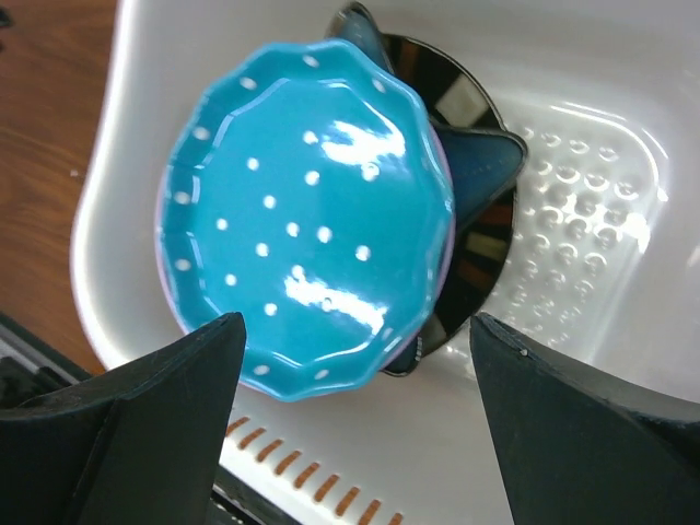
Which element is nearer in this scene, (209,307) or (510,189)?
(510,189)

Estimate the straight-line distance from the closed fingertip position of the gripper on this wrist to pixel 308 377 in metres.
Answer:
0.103

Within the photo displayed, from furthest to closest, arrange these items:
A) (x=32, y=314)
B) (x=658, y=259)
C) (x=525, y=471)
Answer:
(x=32, y=314), (x=658, y=259), (x=525, y=471)

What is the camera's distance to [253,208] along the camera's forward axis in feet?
0.861

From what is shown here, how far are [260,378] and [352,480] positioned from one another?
0.250 ft

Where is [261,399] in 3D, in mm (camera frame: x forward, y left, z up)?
(248, 56, -75)

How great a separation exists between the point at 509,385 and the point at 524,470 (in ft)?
0.066

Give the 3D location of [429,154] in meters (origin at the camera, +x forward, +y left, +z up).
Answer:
(0.195, -0.032, 0.052)

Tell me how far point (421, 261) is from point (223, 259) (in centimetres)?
13.7

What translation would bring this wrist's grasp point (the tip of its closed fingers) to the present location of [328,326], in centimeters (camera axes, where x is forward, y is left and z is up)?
(9.0, 1.5, -1.4)

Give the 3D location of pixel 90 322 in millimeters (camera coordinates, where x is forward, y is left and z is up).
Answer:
(261, 165, -32)

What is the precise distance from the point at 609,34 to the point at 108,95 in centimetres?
27.8

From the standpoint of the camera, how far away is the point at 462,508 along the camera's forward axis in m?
0.209

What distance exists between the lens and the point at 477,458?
0.817 feet

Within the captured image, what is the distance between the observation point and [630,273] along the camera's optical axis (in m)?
0.267

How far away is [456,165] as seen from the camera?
231 millimetres

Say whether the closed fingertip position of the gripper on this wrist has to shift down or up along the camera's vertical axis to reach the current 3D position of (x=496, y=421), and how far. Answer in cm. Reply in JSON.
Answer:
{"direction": "down", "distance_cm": 2.5}

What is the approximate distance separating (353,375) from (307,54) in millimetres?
170

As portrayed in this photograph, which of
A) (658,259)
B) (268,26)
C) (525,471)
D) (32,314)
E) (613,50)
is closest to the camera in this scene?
(525,471)

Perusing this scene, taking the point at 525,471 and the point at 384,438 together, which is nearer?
the point at 525,471

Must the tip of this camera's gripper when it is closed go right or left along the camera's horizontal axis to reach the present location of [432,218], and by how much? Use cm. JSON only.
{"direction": "right", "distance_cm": 3.6}

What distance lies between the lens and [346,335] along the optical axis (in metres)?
0.233

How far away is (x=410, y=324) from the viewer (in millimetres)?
206

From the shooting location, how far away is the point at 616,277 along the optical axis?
0.887ft

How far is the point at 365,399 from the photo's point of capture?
27.7 centimetres

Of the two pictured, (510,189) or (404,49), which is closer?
(510,189)

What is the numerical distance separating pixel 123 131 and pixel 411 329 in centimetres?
21.3
